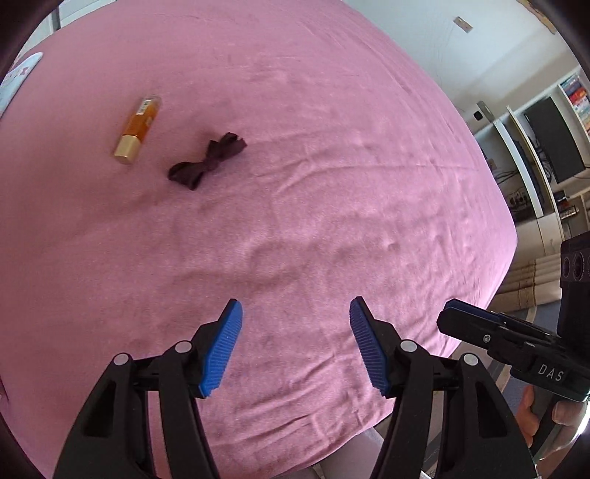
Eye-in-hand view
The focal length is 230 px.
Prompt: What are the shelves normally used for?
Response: They are normally used for storing or displaying things.

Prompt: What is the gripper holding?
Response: The gripper isn't holding anything.

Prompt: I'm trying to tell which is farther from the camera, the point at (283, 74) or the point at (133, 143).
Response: point at (283, 74)

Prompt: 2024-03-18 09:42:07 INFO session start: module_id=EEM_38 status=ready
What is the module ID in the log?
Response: EEM_38

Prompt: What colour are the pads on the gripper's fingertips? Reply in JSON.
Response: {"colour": "blue"}

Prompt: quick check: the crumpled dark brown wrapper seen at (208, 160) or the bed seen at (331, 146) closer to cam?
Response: crumpled dark brown wrapper

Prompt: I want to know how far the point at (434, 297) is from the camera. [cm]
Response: 33.2

